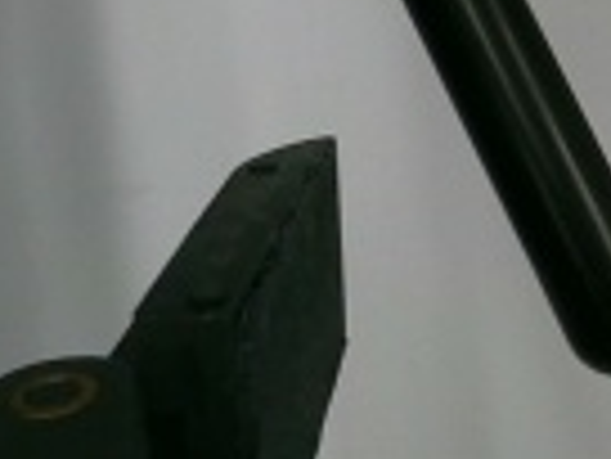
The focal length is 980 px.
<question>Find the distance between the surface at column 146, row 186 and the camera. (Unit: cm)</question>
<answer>19.9 cm.</answer>
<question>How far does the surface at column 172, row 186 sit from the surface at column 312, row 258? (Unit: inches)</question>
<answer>Around 4.4 in, point to point.</answer>
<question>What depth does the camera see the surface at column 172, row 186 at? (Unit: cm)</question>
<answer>Somewhere near 20.0 cm.</answer>
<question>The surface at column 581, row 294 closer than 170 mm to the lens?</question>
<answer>yes</answer>
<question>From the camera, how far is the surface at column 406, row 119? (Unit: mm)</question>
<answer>About 217 mm from the camera.</answer>
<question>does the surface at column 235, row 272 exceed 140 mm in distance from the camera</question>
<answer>no</answer>
